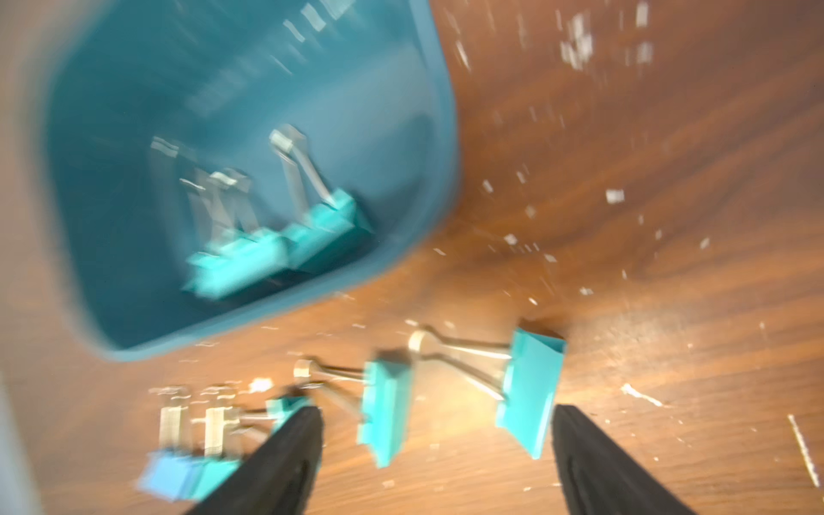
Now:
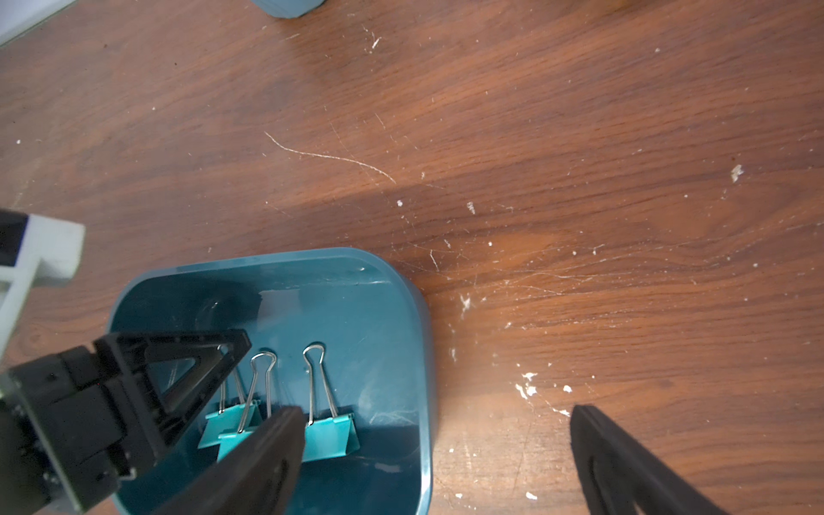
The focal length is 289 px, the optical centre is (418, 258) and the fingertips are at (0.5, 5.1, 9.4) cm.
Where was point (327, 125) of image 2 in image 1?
out of view
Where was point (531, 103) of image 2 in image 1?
out of view
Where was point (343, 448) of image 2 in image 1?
[347, 221]
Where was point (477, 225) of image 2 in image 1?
out of view
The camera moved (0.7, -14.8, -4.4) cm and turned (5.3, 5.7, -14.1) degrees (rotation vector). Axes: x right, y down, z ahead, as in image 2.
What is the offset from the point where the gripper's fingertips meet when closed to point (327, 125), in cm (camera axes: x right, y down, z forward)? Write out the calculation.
Match in image 1: out of view, so can't triangulate
Depth: about 25.9 cm
Right of the camera: about -8.2 cm
Down from the camera: about -11.2 cm
From the fingertips = (right, down, depth) - fingertips = (-8.2, -11.2, 25.9) - (0.5, 5.1, 9.4) = (-8.7, -16.3, 16.5) cm
Would the fingertips close on that exact spot? no
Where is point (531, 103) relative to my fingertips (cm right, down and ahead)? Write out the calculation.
Match in image 1: out of view, so can't triangulate
Depth: about 21.7 cm
Right of the camera: about 8.5 cm
Down from the camera: about -10.9 cm
From the fingertips = (right, down, depth) - fingertips = (8.5, -10.9, 21.7) - (0.5, 5.1, 9.4) = (8.0, -16.0, 12.3) cm
Would the fingertips close on that exact spot? no
